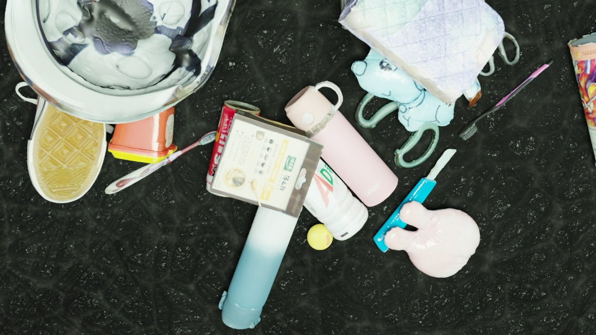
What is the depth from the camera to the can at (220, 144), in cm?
72.8
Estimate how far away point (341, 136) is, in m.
0.708
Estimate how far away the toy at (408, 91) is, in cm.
72.8
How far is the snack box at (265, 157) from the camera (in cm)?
68.4
